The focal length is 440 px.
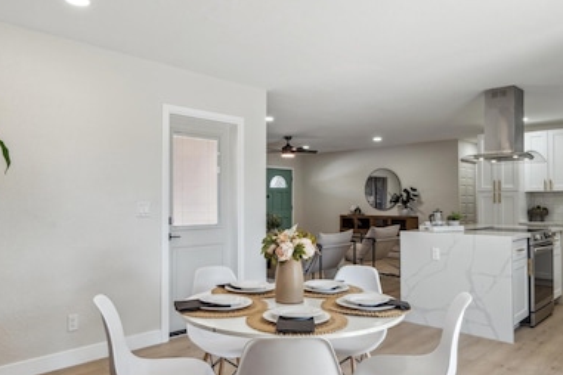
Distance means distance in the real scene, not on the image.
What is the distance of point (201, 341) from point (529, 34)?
304 centimetres

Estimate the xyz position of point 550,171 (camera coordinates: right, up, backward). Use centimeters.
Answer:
(397, 22, -644)

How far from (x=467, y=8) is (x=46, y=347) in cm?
366

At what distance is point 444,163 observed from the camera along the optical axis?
887cm

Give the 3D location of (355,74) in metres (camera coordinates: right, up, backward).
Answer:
(0.70, 1.07, -4.19)

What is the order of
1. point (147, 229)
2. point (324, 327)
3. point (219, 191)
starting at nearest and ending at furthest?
point (324, 327) → point (147, 229) → point (219, 191)

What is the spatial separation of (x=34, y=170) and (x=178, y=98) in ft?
4.51

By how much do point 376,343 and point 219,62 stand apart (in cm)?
263

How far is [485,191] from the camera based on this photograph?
6.78 m

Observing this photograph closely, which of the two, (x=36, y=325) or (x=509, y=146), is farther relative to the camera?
(x=509, y=146)

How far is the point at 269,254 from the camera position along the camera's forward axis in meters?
2.13

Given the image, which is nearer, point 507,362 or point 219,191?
point 507,362

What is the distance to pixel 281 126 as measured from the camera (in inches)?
281

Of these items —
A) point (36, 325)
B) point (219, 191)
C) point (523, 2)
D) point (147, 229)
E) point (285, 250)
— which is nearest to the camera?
point (285, 250)

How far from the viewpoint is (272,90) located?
15.8 feet

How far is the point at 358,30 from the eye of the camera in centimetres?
312

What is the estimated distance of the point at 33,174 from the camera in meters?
3.13

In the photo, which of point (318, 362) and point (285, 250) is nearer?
point (318, 362)

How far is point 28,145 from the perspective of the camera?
3.11m

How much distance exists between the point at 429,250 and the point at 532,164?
3.30 metres

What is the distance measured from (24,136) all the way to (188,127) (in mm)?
1409

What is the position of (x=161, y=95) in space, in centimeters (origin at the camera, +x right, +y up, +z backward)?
(-105, 80, -389)

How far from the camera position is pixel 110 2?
270 cm
